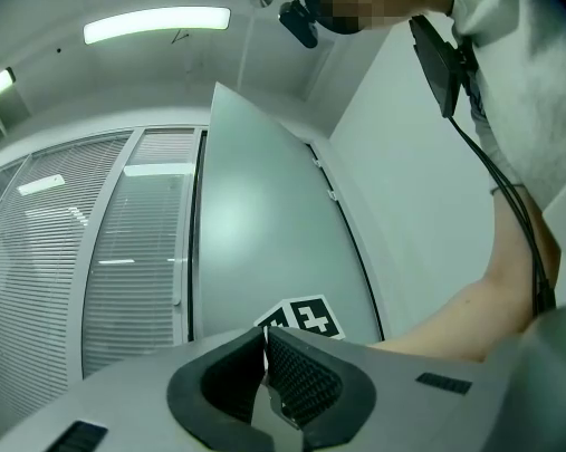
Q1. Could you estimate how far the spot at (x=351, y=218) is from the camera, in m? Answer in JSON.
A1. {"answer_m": 1.023}

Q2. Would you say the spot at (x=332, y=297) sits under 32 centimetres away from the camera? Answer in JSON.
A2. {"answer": false}

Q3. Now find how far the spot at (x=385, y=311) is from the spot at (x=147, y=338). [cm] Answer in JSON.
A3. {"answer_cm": 107.7}

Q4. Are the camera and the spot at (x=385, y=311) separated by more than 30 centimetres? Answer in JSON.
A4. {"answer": true}

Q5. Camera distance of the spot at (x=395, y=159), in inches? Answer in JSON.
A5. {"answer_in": 38.7}

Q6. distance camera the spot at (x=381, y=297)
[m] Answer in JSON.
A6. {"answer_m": 0.786}

